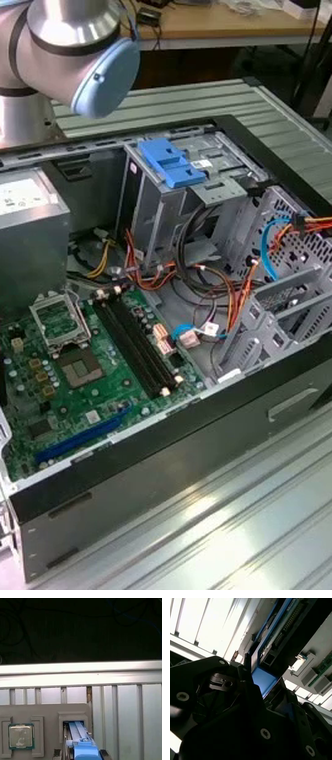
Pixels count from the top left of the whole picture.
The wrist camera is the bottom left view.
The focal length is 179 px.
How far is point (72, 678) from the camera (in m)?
0.278
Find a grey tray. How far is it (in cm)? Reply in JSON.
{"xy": [47, 713], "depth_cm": 26.9}
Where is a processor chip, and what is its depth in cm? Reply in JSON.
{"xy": [21, 736], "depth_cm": 25.5}
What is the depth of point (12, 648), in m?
1.088
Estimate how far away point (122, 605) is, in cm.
110.6
